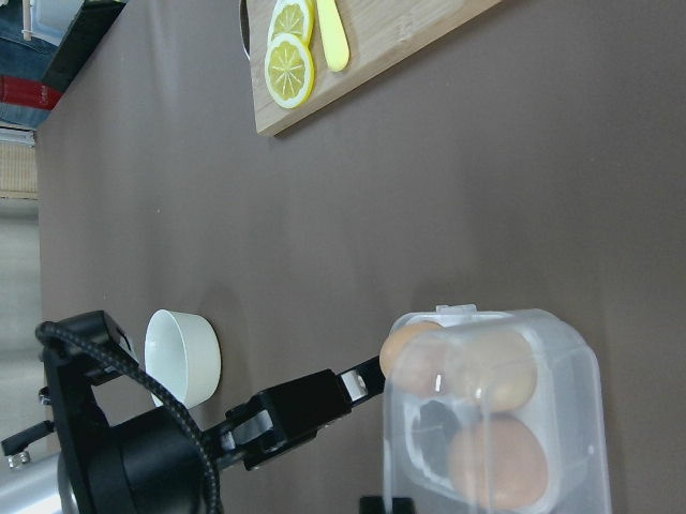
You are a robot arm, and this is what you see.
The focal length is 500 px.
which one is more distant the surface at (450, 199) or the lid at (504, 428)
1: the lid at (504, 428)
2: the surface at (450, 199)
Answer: 2
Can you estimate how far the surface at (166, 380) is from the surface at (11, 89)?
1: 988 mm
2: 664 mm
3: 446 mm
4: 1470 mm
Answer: 1
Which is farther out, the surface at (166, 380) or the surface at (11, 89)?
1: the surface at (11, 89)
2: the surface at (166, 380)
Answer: 1
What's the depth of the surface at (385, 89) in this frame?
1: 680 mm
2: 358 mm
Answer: 2
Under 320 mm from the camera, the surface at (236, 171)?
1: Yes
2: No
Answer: 2
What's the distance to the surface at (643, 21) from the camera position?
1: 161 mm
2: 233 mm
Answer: 2
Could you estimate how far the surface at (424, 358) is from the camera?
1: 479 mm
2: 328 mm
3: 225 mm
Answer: 3
